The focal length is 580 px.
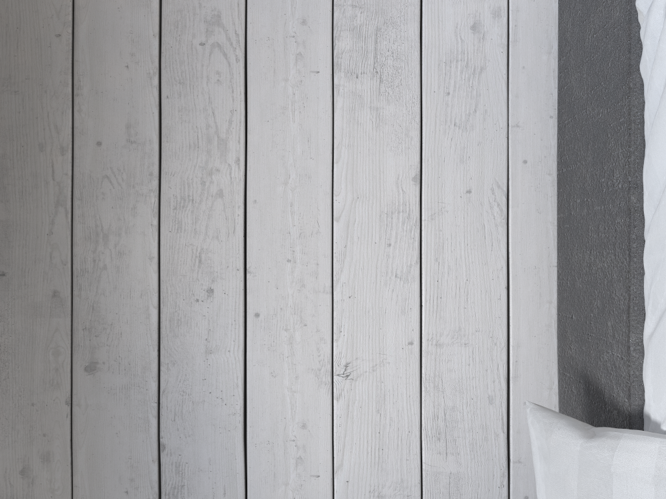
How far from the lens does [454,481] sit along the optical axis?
114 centimetres

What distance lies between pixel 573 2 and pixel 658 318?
0.59m

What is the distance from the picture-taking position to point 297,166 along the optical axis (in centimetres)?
114

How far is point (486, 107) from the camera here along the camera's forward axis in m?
1.15

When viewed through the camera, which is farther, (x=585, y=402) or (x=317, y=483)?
(x=317, y=483)

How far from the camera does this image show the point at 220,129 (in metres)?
1.14

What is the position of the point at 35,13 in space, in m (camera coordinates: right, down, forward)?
(-0.59, -0.46, 1.15)

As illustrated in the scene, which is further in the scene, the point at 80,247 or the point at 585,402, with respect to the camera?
the point at 80,247

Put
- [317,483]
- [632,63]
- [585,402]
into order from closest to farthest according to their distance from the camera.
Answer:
[632,63] → [585,402] → [317,483]

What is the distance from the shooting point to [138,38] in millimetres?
1145

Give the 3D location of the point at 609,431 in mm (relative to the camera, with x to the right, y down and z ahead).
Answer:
(376, 250, 785)

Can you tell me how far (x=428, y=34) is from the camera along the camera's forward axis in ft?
3.76

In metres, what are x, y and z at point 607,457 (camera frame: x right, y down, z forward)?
(0.36, 0.27, 0.75)

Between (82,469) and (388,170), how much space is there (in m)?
0.85

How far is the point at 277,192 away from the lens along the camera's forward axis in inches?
45.0

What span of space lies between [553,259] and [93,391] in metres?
0.95

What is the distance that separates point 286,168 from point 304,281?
23 cm

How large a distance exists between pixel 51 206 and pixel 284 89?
0.52 m

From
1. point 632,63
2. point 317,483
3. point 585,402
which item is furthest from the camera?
point 317,483

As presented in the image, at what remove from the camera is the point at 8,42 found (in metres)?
1.15

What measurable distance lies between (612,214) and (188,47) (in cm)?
84

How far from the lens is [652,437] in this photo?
0.73 m
